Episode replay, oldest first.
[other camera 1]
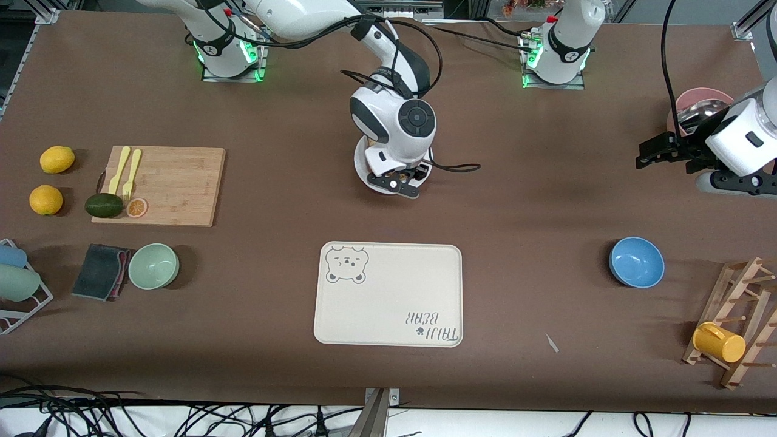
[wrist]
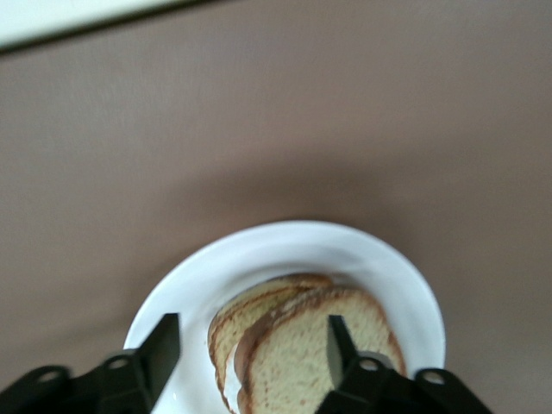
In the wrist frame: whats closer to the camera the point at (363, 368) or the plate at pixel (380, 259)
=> The point at (363, 368).
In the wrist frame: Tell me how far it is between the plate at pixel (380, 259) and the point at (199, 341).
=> About 5.4 in.
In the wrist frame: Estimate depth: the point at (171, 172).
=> Looks like 8.6 in.
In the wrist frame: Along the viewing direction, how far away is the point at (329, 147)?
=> Roughly 9.1 in from the viewpoint.
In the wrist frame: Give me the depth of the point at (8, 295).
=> I'd say 8.8 in.
